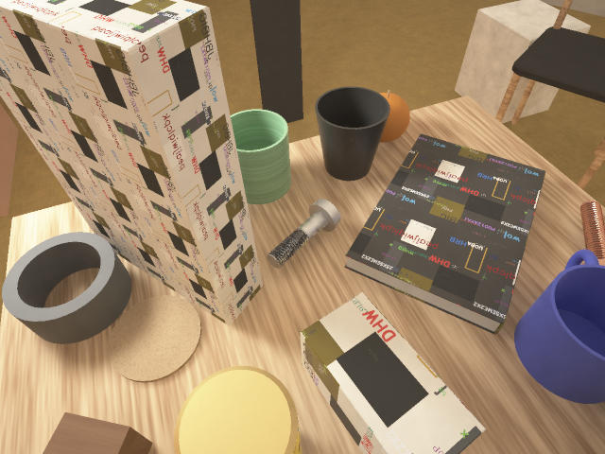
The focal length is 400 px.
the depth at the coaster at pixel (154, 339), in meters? 0.384
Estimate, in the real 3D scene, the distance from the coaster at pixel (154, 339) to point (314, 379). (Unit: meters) 0.159
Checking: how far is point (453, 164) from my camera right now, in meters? 0.506
